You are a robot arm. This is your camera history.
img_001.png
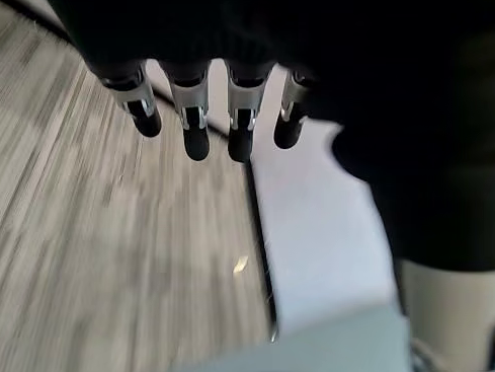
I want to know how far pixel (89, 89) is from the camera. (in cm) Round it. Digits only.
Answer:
93
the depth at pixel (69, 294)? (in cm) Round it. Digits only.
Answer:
60
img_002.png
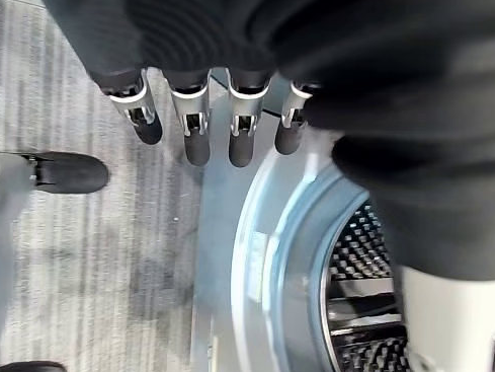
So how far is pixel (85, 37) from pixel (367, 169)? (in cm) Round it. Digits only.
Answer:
7
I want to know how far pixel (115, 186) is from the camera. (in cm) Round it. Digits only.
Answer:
53
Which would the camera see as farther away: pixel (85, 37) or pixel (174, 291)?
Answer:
pixel (174, 291)
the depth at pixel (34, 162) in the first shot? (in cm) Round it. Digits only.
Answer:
69
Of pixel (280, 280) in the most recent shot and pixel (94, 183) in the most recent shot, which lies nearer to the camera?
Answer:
pixel (280, 280) in the most recent shot
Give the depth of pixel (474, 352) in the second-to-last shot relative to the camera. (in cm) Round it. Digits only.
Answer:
7
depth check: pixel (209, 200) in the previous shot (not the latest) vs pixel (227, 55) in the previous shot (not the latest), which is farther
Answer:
pixel (209, 200) in the previous shot (not the latest)
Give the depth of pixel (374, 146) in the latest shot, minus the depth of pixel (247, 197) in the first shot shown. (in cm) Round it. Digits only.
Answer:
-112
